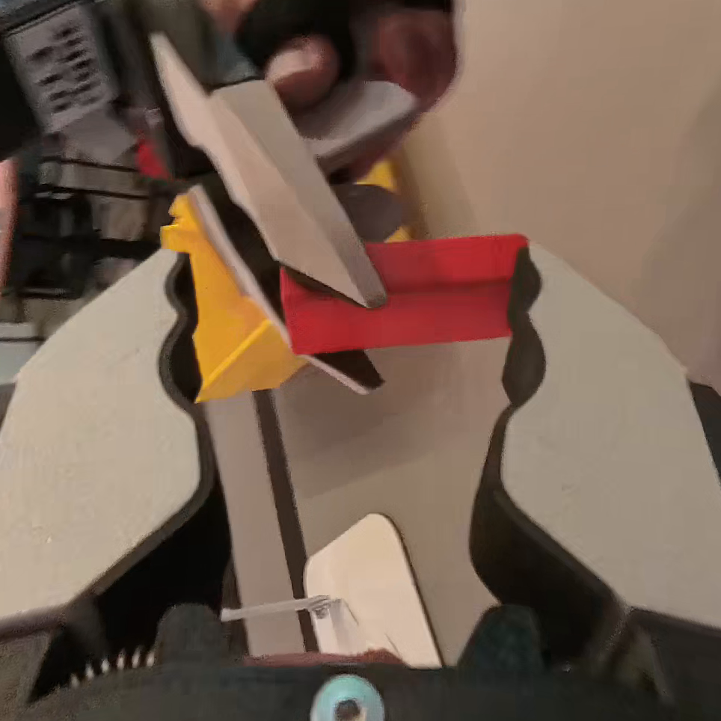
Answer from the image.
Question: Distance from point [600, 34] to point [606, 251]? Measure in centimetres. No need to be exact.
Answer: Roughly 12 centimetres.

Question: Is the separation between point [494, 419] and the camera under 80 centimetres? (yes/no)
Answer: yes

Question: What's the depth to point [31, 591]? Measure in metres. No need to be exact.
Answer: I'd say 0.06 metres.

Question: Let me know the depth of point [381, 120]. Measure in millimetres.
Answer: Roughly 155 millimetres from the viewpoint.

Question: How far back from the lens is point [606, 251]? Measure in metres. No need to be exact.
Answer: Estimated at 0.33 metres.

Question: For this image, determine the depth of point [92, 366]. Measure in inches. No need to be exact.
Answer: The camera is 4 inches from point [92, 366].

